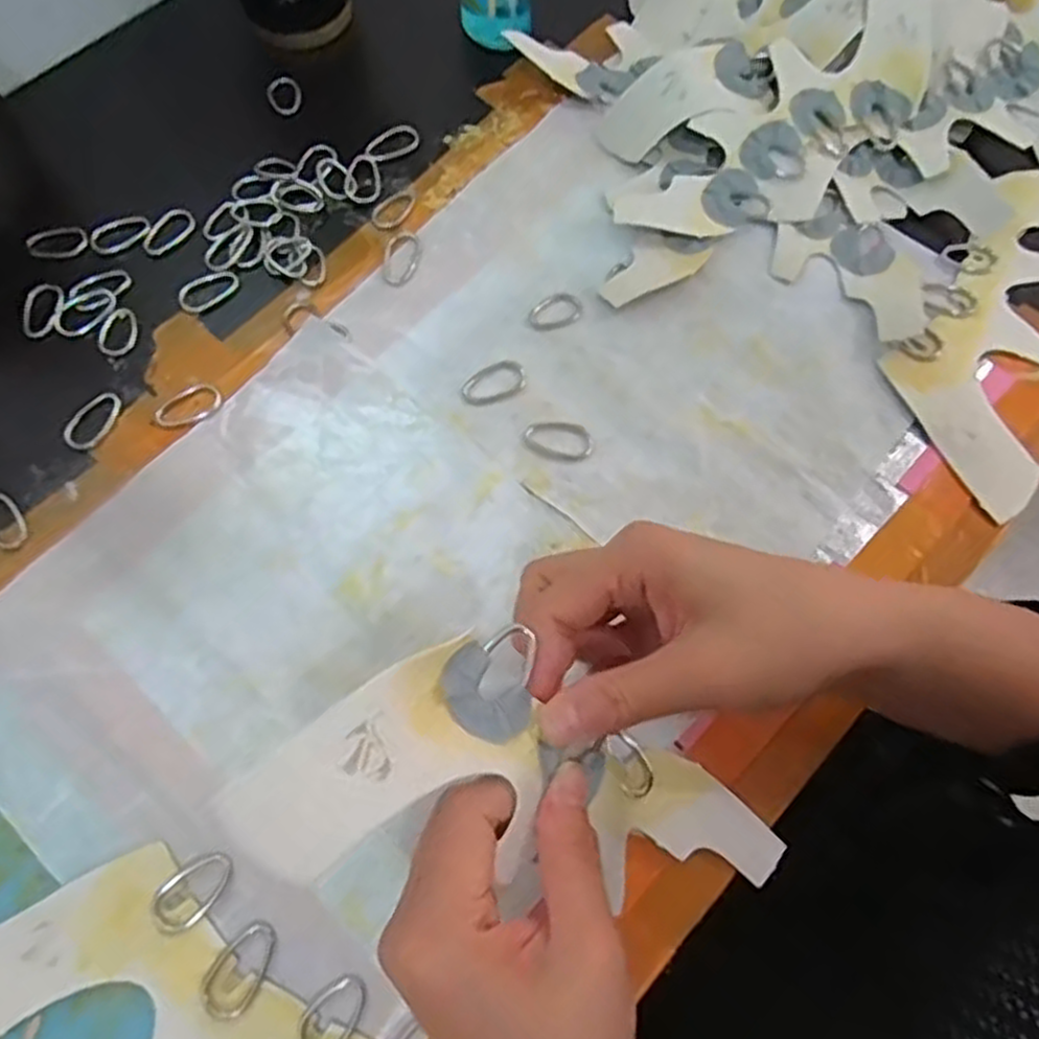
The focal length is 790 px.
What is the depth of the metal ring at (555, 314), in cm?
41.3
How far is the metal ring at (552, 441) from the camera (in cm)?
39.0
